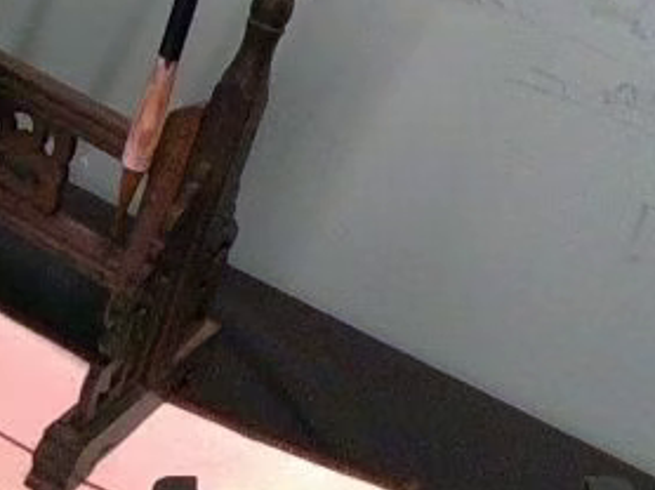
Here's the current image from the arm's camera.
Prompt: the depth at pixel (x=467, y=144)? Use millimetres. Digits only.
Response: 399

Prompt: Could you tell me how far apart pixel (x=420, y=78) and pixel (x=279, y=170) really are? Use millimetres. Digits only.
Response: 80

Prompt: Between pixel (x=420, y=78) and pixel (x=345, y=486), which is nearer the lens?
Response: pixel (x=345, y=486)

